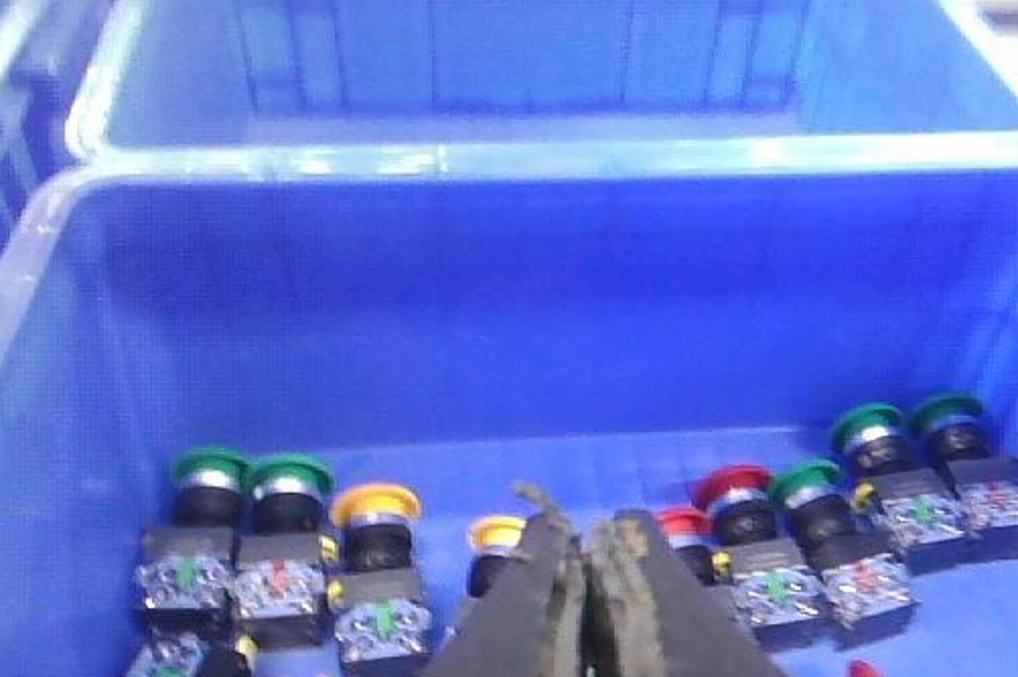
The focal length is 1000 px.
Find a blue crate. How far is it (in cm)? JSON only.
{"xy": [741, 37], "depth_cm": 67.2}
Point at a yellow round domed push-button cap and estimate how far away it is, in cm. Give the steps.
Location: (376, 497)
Endpoints: (332, 506), (419, 498)
Size in the image = √((419 - 332)² + (506 - 498)²) = 87 px
Real size ≈ 3.7 cm
Distance = focal length · real size / size in the image = 1000 · 3.7 / 87 = 42.5 cm
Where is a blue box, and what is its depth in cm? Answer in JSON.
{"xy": [603, 341], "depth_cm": 45.6}
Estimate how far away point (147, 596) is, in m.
0.39
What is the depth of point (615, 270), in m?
0.43
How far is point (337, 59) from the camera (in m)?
0.64
